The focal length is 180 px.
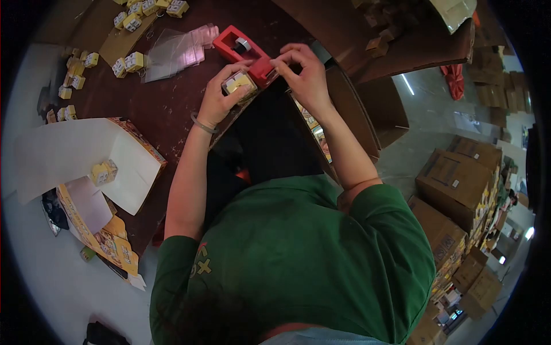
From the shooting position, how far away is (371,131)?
23.68 inches

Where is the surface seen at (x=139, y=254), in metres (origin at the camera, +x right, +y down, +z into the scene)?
(-0.507, 0.331, 0.475)

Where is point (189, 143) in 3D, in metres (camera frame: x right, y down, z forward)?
(-0.157, -0.047, 0.312)

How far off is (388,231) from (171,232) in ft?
1.210

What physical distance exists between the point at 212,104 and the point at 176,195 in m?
0.185

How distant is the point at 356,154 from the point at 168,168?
0.448 metres

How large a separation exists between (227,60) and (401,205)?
0.458m

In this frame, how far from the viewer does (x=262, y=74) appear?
0.305 meters

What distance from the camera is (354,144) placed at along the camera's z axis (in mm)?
315

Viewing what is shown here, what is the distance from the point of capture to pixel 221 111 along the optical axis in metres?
0.291

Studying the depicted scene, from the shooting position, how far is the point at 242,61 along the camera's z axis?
0.285 m

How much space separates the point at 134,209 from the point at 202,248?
32.7cm

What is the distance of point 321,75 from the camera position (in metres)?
0.252

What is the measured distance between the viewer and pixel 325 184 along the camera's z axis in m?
0.471

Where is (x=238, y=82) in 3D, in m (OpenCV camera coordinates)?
(-0.060, -0.159, 0.293)

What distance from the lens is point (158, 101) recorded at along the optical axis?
0.355 metres

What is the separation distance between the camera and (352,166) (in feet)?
1.068
